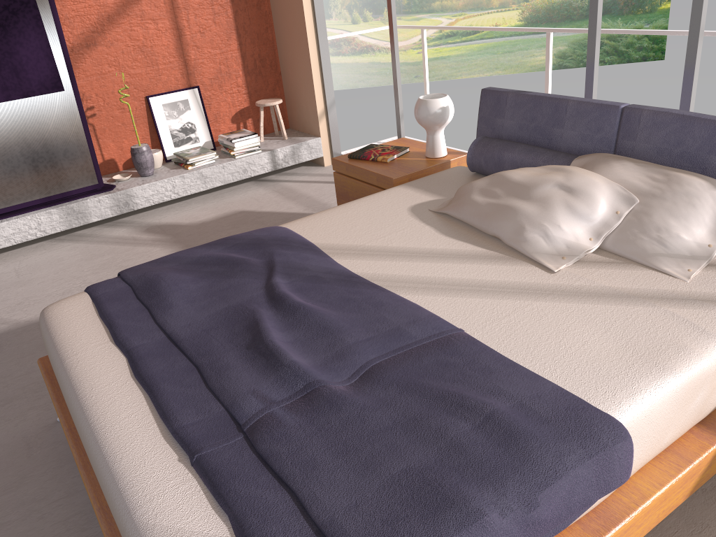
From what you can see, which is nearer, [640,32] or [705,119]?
[705,119]

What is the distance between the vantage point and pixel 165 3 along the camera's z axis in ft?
16.3

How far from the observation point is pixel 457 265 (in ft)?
7.60

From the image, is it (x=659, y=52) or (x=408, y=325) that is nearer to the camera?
(x=408, y=325)

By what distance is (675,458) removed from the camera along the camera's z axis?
1.71 meters

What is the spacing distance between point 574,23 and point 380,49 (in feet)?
21.0

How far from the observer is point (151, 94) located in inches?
202

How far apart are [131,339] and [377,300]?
82 cm

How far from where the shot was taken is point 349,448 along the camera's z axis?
4.78 ft

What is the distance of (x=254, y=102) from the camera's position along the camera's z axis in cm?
566

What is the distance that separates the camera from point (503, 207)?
2474mm

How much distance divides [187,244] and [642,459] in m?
3.36

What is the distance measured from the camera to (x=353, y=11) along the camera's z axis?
20.8m

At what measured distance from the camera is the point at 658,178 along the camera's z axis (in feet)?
7.61

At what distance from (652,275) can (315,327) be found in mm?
1147

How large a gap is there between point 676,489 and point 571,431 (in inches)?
17.9

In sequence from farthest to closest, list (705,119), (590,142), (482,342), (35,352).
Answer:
1. (35,352)
2. (590,142)
3. (705,119)
4. (482,342)

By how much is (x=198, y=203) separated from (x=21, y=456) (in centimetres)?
288

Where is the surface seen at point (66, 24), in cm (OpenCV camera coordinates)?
(-218, -183, 463)

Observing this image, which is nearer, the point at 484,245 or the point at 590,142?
the point at 484,245

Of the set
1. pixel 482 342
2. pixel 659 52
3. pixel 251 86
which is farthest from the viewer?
pixel 659 52

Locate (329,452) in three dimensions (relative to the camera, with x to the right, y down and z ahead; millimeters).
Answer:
(-66, 432, 1453)

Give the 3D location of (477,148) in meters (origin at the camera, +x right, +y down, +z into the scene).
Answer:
(0.61, -0.61, 3.13)
